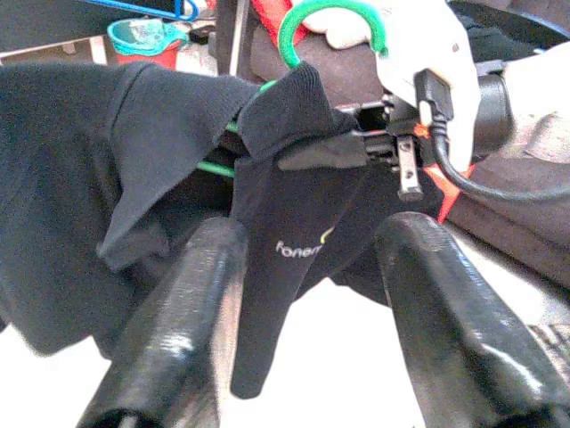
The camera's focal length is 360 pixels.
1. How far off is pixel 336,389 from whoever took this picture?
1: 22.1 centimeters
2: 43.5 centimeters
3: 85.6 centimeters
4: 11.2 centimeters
3
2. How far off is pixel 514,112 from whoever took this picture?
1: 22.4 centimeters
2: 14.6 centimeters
1
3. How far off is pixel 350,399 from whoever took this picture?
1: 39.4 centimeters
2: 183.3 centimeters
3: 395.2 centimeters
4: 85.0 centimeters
4
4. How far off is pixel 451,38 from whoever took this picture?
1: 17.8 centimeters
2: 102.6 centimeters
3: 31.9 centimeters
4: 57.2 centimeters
1
